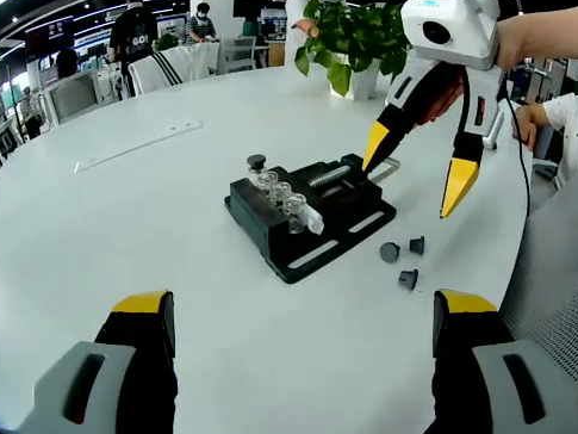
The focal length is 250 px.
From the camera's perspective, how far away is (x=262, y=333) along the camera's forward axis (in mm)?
174

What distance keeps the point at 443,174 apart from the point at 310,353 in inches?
12.98

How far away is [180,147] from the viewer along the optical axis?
0.417m

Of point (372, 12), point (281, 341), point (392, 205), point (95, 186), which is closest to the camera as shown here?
point (281, 341)

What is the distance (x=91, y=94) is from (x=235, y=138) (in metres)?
1.782

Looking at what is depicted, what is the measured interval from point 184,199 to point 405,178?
30.3cm

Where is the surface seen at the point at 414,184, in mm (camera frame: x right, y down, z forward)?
(174, -42, 319)

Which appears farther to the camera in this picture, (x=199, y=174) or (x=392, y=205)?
(x=199, y=174)

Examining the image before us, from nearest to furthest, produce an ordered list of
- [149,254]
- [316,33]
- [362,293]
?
[362,293] → [149,254] → [316,33]

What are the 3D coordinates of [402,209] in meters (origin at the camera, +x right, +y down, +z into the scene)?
(0.134, -0.007, 0.279)

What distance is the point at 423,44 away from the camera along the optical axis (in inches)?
5.78

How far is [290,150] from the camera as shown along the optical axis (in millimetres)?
395

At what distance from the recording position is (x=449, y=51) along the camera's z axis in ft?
0.441

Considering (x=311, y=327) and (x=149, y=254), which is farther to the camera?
(x=149, y=254)

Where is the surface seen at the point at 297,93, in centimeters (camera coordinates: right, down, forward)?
(2.4, -36.9, 69.3)

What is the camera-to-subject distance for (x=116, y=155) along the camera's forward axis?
1.330 ft

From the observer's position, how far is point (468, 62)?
0.435 feet

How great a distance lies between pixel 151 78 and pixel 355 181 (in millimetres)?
1011

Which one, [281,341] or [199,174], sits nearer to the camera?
[281,341]

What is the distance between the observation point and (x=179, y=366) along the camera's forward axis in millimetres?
147

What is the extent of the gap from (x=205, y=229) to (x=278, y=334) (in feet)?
0.454

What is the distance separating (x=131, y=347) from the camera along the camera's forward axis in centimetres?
6.6

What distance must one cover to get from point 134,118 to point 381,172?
0.663 m
